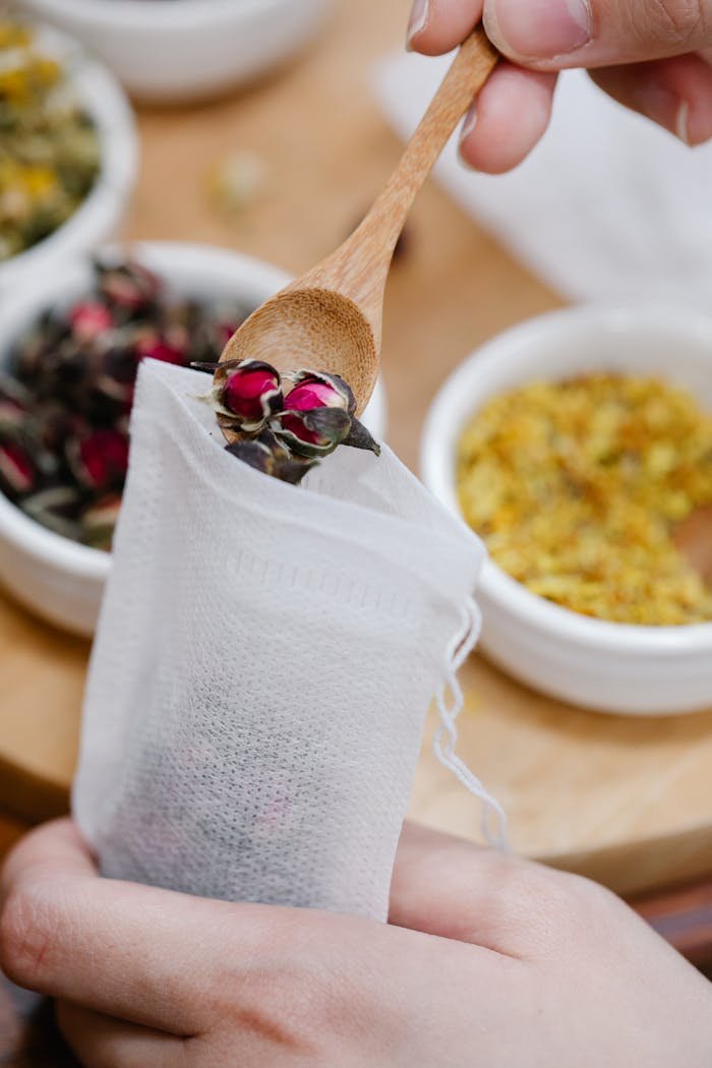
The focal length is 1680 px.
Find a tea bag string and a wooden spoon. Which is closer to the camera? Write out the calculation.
Tea bag string: at (450, 731), depth ≈ 24.8 cm
Wooden spoon: at (363, 260), depth ≈ 28.6 cm
Depths: 24.8 < 28.6
Answer: tea bag string
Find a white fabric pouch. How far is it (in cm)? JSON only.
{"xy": [265, 664], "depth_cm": 25.9}
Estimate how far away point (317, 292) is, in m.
0.282
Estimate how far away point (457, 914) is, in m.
0.279
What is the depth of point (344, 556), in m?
0.247
